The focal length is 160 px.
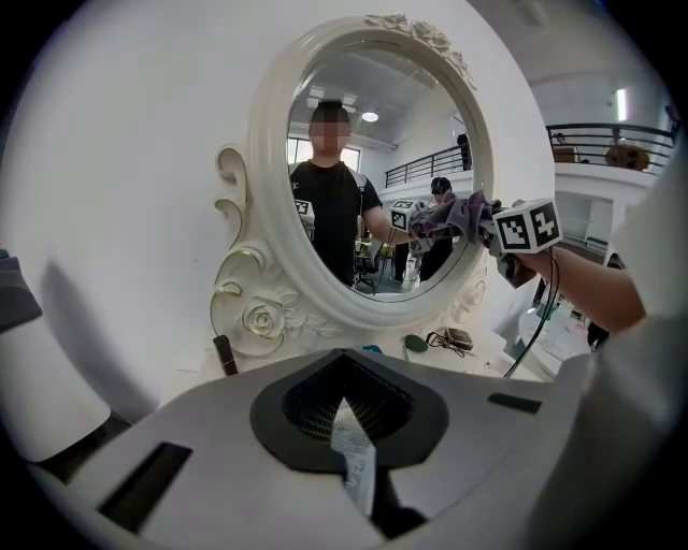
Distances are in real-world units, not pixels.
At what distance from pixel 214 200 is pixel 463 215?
0.414 m

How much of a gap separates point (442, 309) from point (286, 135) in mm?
443

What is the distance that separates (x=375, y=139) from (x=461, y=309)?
6.808 metres

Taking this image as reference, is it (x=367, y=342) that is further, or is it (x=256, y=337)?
(x=367, y=342)

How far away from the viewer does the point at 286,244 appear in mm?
196

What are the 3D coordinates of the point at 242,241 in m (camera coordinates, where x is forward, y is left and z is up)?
(0.190, 0.130, 0.041)

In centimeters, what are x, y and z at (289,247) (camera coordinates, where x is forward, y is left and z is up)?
(19.8, 6.7, 3.2)

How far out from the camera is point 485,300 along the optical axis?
16.37 inches

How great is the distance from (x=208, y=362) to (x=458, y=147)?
5653mm

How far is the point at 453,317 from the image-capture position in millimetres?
382

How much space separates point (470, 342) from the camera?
1.039ft

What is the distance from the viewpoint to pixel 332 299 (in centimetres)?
23.8

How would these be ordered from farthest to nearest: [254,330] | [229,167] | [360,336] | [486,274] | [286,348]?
[486,274], [360,336], [286,348], [254,330], [229,167]

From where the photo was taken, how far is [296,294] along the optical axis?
0.759ft

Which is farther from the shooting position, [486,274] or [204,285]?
[486,274]

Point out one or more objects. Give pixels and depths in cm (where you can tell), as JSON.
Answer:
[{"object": "cloth", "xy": [457, 218], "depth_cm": 27.7}, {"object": "mirror", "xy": [376, 193]}]

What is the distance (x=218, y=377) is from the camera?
0.191 m

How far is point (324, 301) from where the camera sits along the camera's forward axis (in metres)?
0.237
